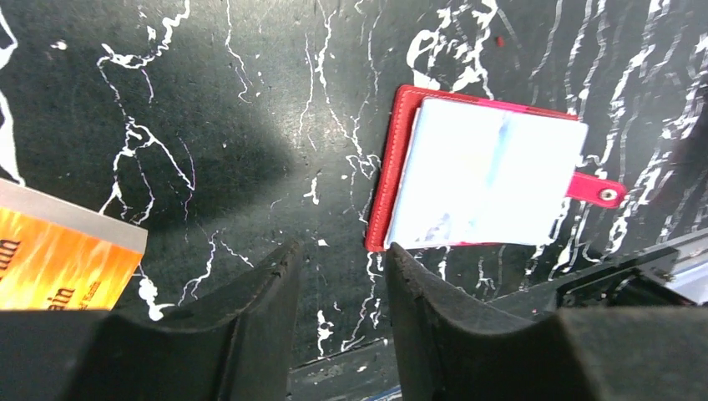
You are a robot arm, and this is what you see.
Comparing the spot at pixel (533, 211) and the spot at pixel (219, 235), the more distant object is the spot at pixel (533, 211).
Measured from the camera, the farther of the spot at pixel (95, 256) and the spot at pixel (552, 98) is the spot at pixel (552, 98).
Between the spot at pixel (493, 24) and the spot at pixel (211, 27), the more distant from the lens is the spot at pixel (493, 24).
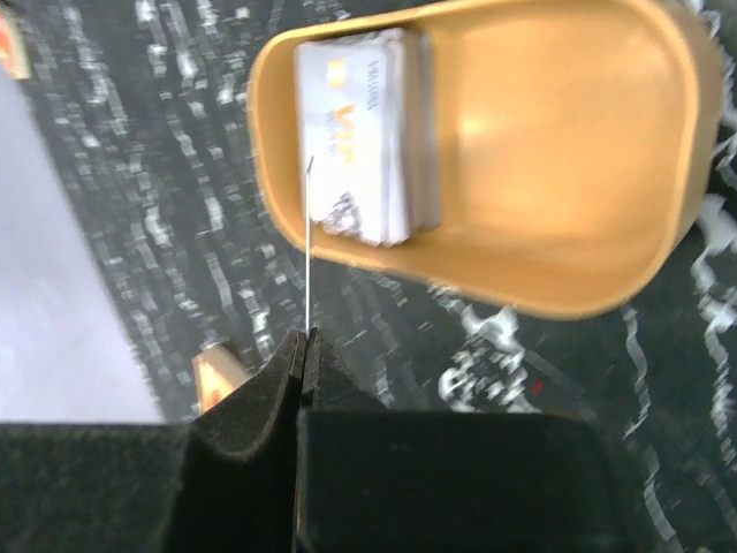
Measured from the camera, the farther of the spot at pixel (530, 112) and the spot at pixel (268, 340) is the spot at pixel (268, 340).
